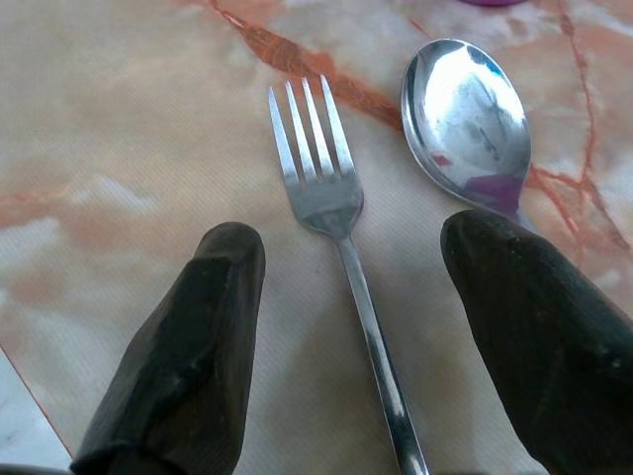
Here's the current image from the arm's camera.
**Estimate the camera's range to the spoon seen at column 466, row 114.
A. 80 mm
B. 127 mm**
B. 127 mm

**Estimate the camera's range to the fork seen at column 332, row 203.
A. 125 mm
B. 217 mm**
A. 125 mm

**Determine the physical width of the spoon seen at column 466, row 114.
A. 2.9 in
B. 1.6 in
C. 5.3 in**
B. 1.6 in

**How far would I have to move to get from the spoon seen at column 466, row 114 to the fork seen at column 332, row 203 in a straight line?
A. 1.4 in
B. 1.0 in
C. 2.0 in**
C. 2.0 in

